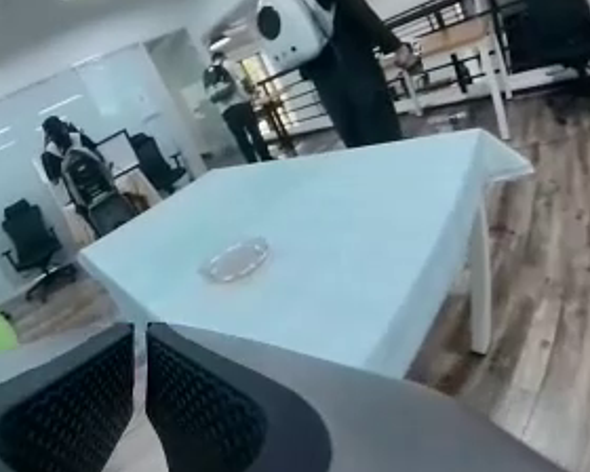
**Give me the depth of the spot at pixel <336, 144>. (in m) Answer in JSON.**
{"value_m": 3.55}

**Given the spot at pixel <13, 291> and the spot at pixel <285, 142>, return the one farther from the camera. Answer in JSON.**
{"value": "spot at pixel <285, 142>"}

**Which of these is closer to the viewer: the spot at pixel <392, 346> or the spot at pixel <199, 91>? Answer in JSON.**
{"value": "spot at pixel <392, 346>"}

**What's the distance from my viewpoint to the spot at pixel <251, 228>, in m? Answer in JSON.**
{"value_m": 0.82}

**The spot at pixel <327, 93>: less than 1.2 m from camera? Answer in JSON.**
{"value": false}

